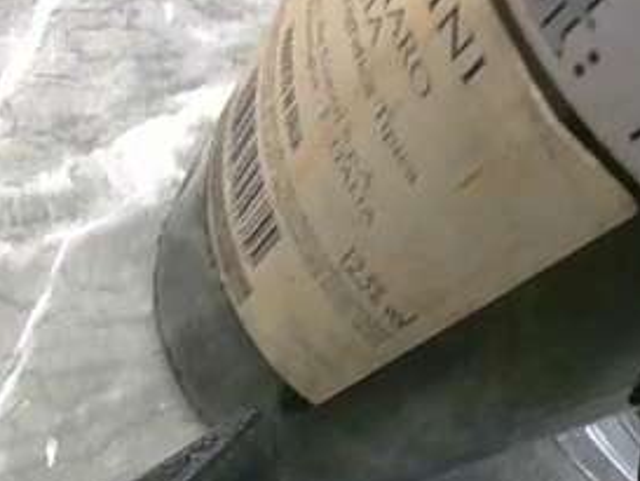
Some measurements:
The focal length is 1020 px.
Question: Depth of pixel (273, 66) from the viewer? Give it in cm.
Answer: 12.0 cm

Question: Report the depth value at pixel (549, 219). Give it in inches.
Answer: 3.3 in

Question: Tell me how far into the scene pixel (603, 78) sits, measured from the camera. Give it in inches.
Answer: 2.7 in

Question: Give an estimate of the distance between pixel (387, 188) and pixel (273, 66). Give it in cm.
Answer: 2.8 cm

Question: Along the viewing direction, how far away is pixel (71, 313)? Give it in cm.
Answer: 18.9 cm

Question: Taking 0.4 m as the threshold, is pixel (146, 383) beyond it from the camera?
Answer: no

